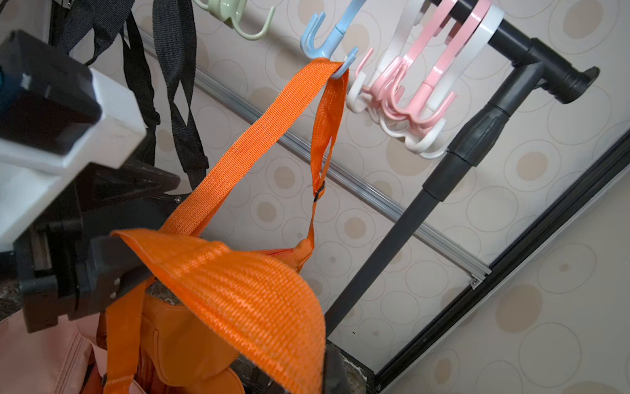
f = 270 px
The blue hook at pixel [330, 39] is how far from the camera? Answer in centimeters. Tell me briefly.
Approximately 26.2 centimetres.
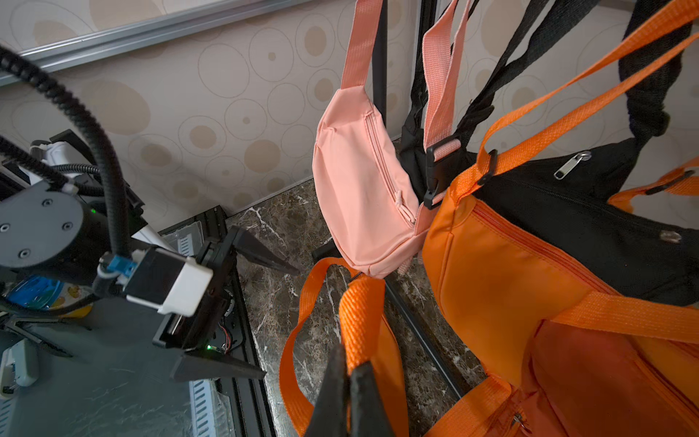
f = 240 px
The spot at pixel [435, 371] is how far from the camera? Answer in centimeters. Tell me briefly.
Approximately 45.4 centimetres.
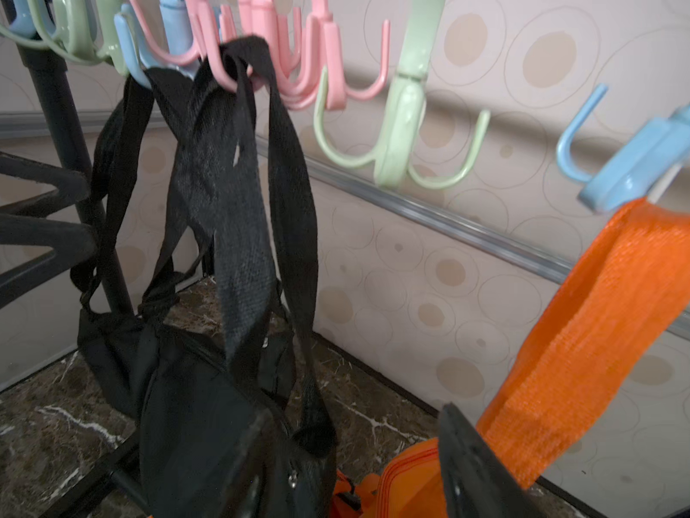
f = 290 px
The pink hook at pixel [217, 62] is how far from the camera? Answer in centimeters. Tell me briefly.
Approximately 13.6 centimetres.
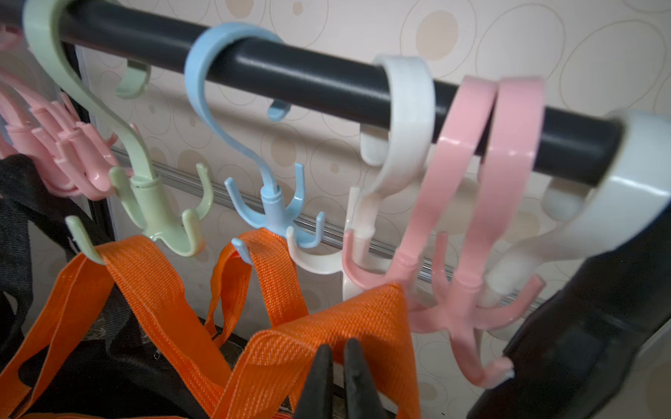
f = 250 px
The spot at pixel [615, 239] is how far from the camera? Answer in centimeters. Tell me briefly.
Approximately 7.1 centimetres.
